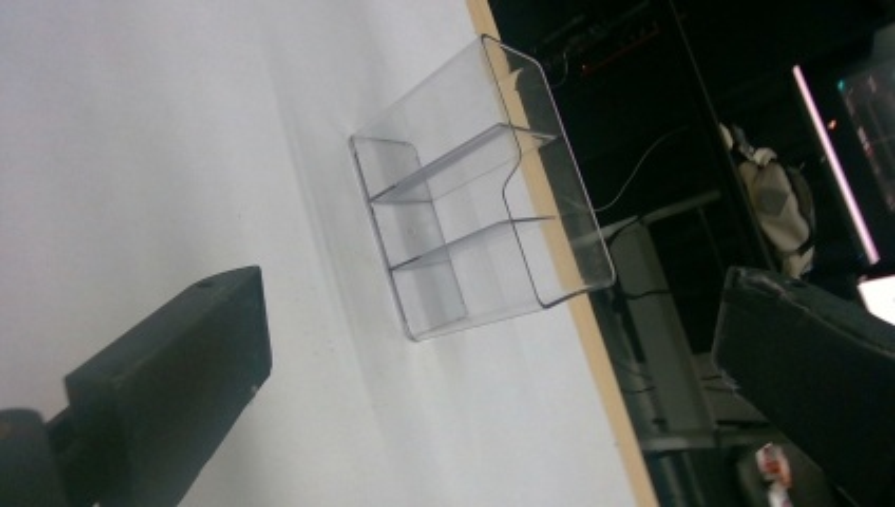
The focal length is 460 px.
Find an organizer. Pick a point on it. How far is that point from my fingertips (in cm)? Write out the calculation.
Where the fingertips would meet: pixel (482, 279), depth ≈ 11.2 cm
Organizer: pixel (492, 246), depth ≈ 21.4 cm
Ahead = object depth − fingertip depth = 21.4 − 11.2 = 10.2 cm
Right of the fingertips ≈ 1.3 cm
Down from the fingertips ≈ -1.0 cm
Distance = √(ahead² + right² + down²) = √(10.2² + 1.3² + (-1.0)²) = 10.3 cm
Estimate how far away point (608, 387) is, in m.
0.47
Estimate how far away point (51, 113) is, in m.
0.16
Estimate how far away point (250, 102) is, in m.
0.22
